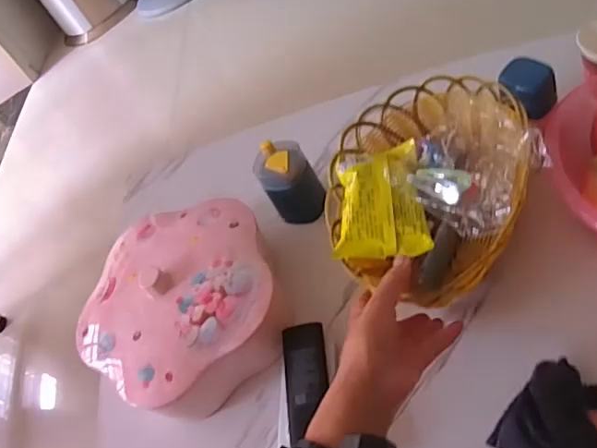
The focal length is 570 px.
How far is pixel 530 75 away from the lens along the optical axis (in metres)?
0.518

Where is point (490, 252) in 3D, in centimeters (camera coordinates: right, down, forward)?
(15.9, 2.2, 45.1)

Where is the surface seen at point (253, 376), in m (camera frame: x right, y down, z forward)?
(-0.046, 0.151, 0.551)

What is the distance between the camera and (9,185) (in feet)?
6.250

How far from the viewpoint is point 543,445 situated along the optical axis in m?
0.395

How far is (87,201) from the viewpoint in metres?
1.669

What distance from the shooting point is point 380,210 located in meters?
0.495

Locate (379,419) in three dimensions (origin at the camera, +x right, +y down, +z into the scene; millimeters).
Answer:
(53, 130, 360)

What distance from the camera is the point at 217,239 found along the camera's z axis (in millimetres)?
566

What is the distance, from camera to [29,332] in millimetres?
1358

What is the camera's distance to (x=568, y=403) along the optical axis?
0.385 m

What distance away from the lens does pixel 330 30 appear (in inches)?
75.41
